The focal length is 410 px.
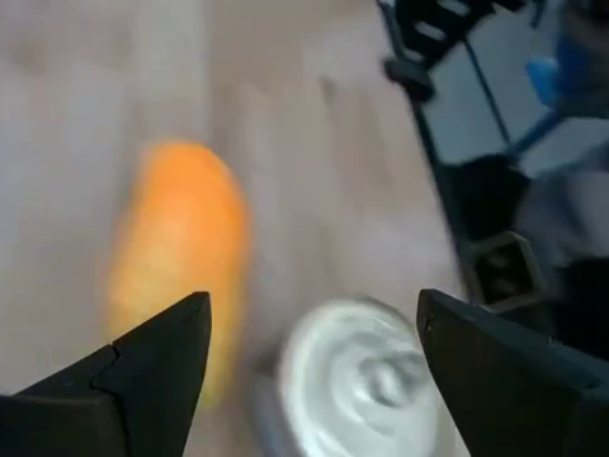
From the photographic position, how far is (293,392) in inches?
6.16

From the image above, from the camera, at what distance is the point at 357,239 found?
26.3cm

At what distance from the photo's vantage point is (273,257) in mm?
228

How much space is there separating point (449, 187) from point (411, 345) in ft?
0.58

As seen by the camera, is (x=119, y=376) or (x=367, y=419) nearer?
(x=119, y=376)

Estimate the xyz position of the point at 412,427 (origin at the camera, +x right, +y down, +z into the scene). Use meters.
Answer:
(0.046, 0.084, 0.176)

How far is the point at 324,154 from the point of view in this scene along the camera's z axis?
282 mm

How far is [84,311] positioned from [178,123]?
119mm

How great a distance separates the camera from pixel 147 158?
21.6 cm

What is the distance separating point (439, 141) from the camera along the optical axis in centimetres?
35.5

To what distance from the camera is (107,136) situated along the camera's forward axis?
21.0 cm

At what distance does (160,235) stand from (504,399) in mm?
123

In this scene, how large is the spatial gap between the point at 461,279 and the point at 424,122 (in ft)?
0.46

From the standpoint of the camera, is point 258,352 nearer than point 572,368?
No

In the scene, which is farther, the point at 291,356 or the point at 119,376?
the point at 291,356

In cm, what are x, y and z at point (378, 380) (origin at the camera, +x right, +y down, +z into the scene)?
(3.2, 6.5, 17.8)

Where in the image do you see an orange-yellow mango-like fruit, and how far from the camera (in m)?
(182,259), 0.155 m

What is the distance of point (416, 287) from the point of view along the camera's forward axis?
0.887ft

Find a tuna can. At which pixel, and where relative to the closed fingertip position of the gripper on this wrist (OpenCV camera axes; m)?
(355,380), offset (0.019, 0.043, 0.063)
